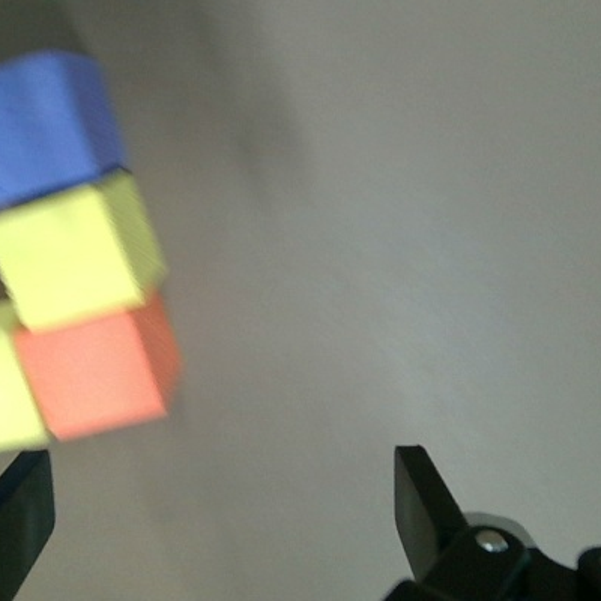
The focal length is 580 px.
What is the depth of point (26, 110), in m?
0.269
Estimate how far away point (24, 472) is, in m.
0.133
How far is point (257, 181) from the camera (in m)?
0.334
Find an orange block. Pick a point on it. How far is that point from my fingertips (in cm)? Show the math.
Where the fingertips would meet: at (224, 454), depth ≈ 16.4 cm
Orange block: at (101, 374), depth ≈ 30.1 cm
Forward = object depth - fingertip depth = 30.1 - 16.4 = 13.7 cm
Right of the fingertips ≈ -7.3 cm
Down from the fingertips ≈ 0.9 cm
Straight-line distance = √(forward² + right² + down²) = √(13.7² + (-7.3)² + 0.9²) = 15.5 cm
